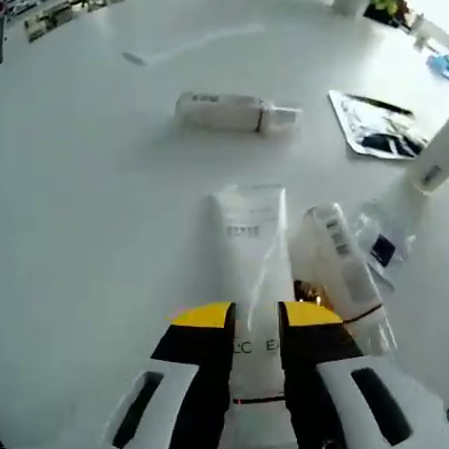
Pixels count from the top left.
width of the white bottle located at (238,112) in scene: 3.5 cm.
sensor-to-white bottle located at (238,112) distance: 21.4 cm.
